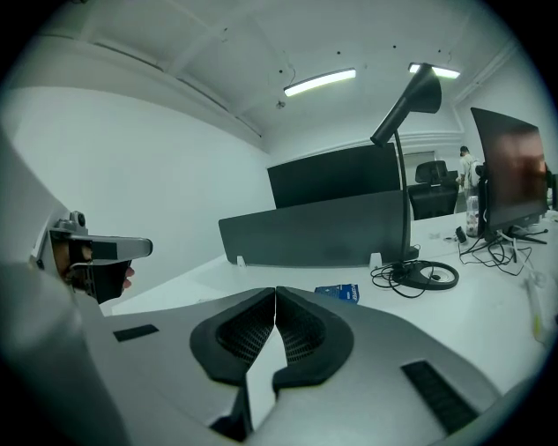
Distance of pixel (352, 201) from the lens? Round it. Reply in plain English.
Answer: 39 centimetres or so.
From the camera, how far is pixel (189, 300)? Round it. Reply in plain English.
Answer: Pixel (189, 300) sits about 39 centimetres away.
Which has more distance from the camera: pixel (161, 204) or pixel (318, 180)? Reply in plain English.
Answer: Pixel (161, 204).
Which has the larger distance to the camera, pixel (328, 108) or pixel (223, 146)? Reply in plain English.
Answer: Pixel (328, 108) is further.
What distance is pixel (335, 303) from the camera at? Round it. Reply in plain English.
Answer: About 7 centimetres.
